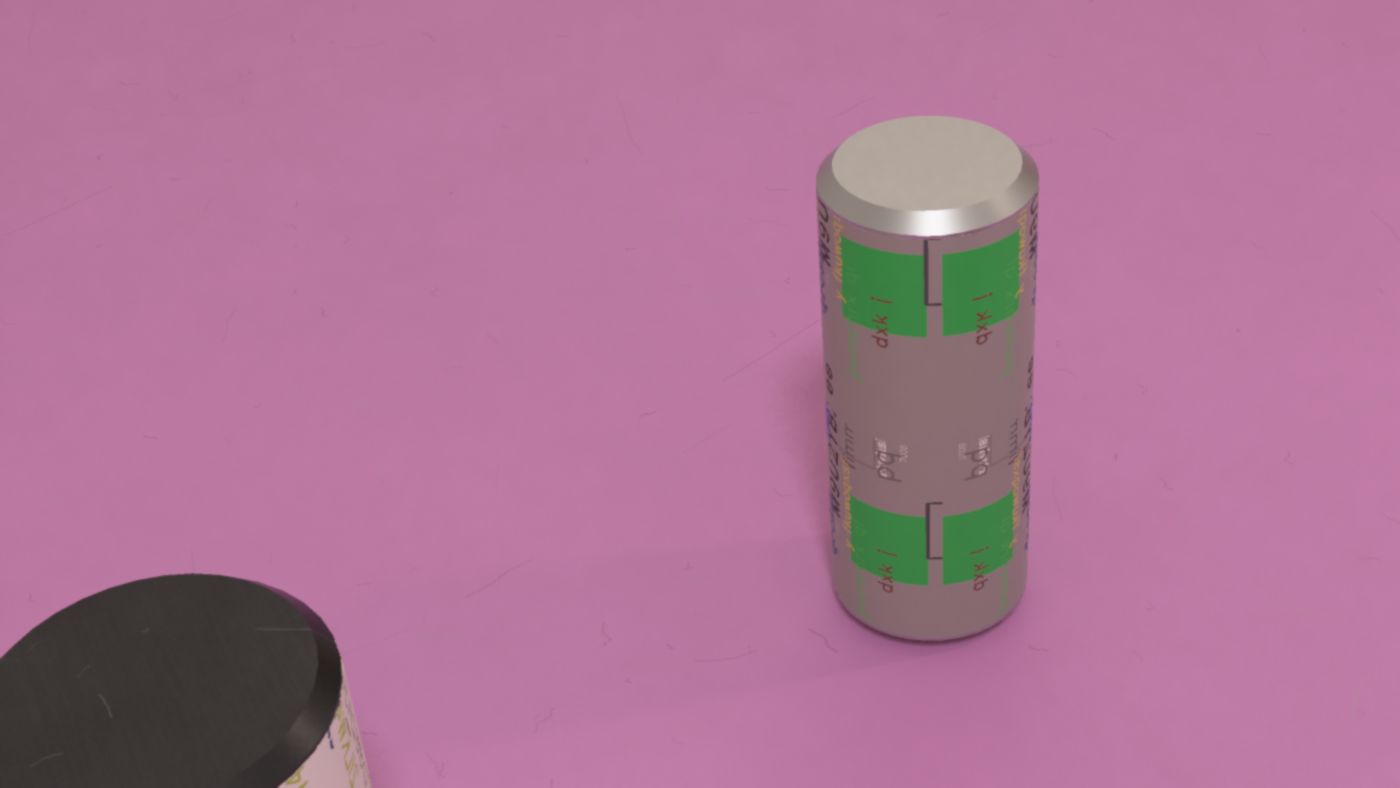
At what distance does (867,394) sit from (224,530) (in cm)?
21.4

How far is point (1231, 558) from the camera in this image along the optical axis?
0.571 m

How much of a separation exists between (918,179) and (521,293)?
24.6 cm

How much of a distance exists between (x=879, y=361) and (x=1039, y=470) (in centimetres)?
12.7

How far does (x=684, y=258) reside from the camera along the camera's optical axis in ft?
2.346

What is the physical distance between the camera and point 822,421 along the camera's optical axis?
63.5 cm

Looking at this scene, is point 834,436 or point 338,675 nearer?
point 338,675

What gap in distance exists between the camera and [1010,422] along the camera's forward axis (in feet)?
1.688

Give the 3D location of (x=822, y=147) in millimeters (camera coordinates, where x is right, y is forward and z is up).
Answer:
(46, 770, 92)

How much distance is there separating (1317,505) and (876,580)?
0.137 m

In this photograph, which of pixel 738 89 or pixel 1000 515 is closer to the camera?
pixel 1000 515

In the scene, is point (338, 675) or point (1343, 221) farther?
point (1343, 221)

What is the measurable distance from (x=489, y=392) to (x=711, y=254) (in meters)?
0.103

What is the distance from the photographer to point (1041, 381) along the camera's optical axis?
643 mm

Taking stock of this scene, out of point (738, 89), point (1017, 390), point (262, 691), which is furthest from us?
point (738, 89)

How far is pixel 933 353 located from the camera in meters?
0.493

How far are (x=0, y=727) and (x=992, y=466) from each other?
9.64 inches

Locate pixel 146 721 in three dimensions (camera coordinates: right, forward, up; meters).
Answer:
(-0.105, 0.392, -0.062)

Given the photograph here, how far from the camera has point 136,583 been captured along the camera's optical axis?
42.5 cm

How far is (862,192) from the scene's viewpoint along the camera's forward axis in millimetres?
483

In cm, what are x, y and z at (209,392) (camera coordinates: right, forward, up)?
(-15.9, 67.0, 0.0)

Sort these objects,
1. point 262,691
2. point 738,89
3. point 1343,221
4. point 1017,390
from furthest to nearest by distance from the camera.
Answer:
point 738,89, point 1343,221, point 1017,390, point 262,691

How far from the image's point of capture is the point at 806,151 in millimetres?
769
